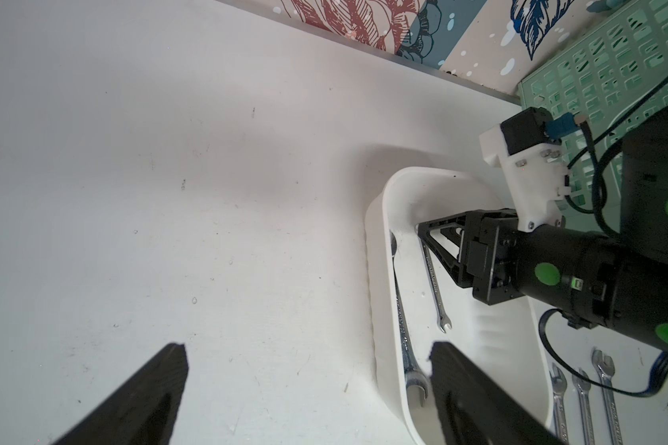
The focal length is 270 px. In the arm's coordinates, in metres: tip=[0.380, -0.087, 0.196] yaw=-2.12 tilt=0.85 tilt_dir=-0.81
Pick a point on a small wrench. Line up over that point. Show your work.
Small wrench: pixel (559, 429)
Spot straight below the gripper: (256, 322)
Offset right in the picture ~ 0.363 m
Offset up in the picture ~ -0.118 m
Picture right, in the arm's axes = (cos(yaw), sin(yaw)) = (cos(-2.12), sin(-2.12)) = (-0.522, -0.853)
Picture up, in the arm's axes = (-sin(yaw), cos(yaw)) = (0.853, -0.522)
Move = offset right * picture right + offset up * picture up = 0.363 * (-0.522, -0.853) + (-0.118) * (0.853, -0.522) = (-0.290, -0.248) m
Target = tip + move = (0.380, -0.087) + (-0.290, -0.248) = (0.090, -0.335) m
Distance to move = sqrt((-0.290)**2 + (-0.248)**2) = 0.382 m
Lined up already (within 0.02 m)? 0.382 >= 0.02, so no
